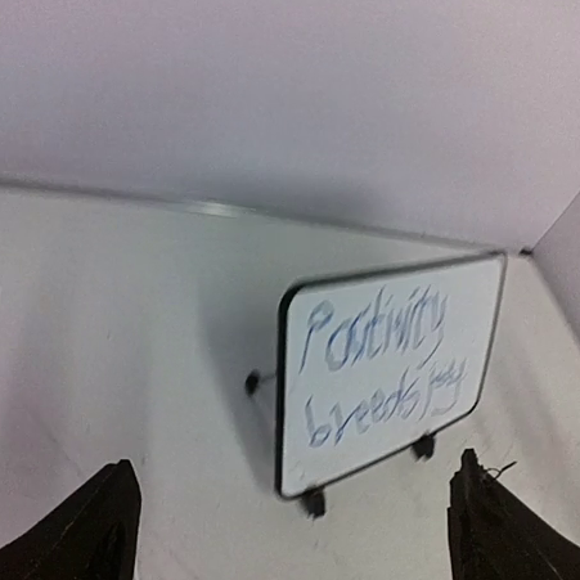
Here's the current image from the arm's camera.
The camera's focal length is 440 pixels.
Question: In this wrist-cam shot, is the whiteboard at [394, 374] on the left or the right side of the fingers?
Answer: right

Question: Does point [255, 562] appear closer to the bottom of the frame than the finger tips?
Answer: yes

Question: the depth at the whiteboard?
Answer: 40.0 centimetres

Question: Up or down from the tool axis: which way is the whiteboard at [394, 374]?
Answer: down

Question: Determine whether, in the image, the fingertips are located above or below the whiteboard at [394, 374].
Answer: below

